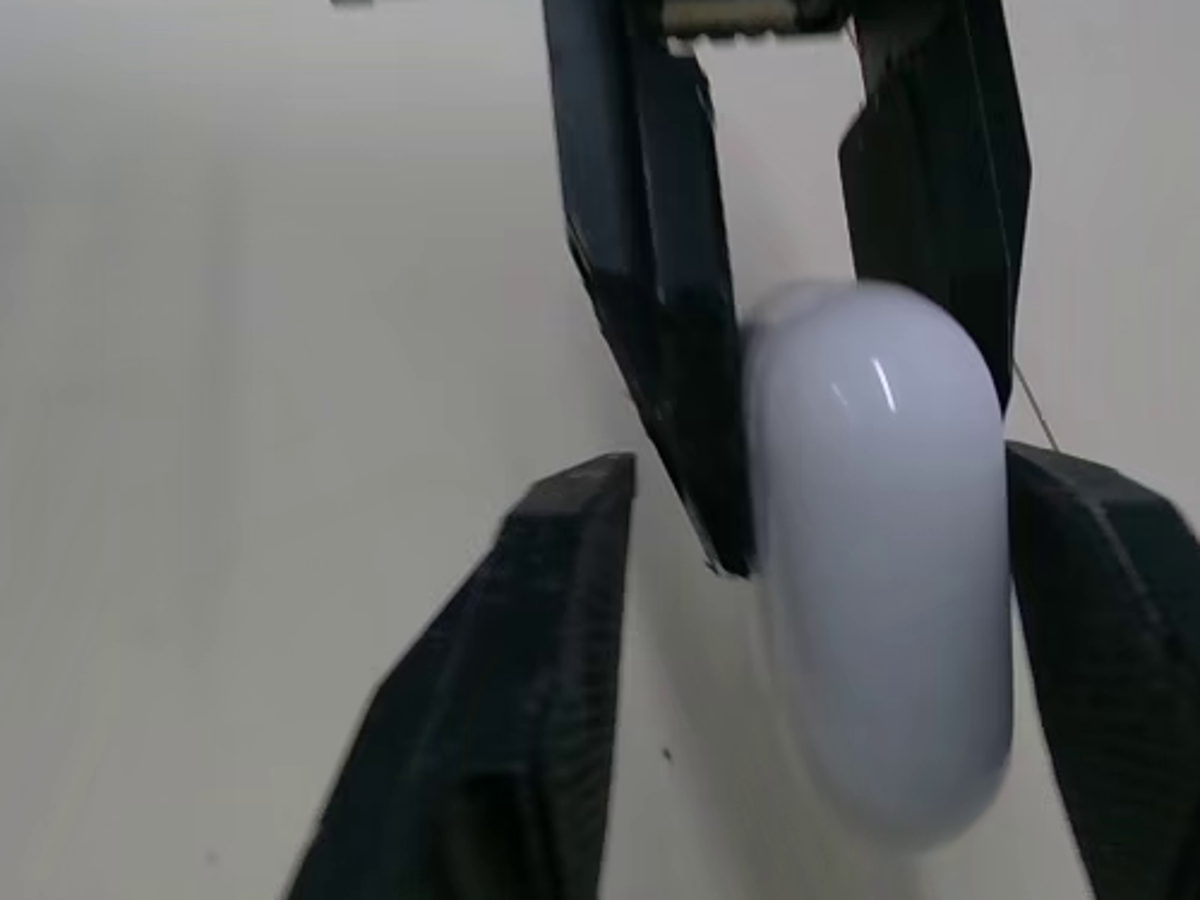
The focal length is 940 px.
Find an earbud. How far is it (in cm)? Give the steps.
Position in the image: (870, 394)
Edges: (865, 285), (902, 845)
Apparent size = sqrt((902 - 865)**2 + (845 - 285)**2) = 561 px
True size ~ 5.2 cm
Distance from the camera = focal length * true size / apparent size = 940 * 5.2 / 561 = 8.7 cm
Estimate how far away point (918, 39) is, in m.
0.111
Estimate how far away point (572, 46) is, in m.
0.100
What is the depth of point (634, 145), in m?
0.097
